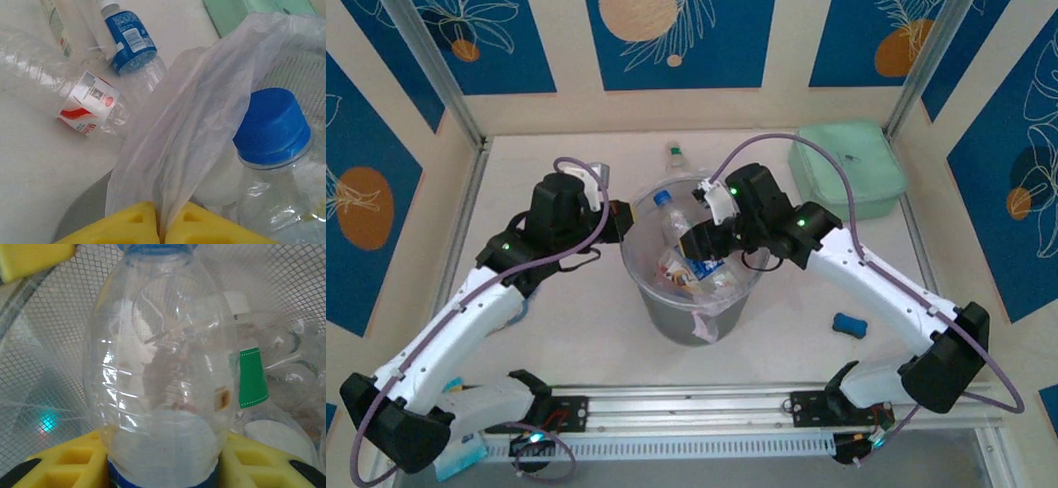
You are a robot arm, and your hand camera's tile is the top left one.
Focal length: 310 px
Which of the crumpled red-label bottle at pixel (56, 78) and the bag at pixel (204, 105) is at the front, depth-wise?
That would be the bag.
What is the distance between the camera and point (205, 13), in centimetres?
60.2 cm or so.
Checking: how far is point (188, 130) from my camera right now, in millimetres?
Roughly 91 mm from the viewpoint.
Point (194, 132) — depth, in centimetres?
Close to 9.1 cm.
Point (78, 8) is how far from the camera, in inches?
Looks like 15.0 in.
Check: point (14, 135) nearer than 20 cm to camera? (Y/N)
N.
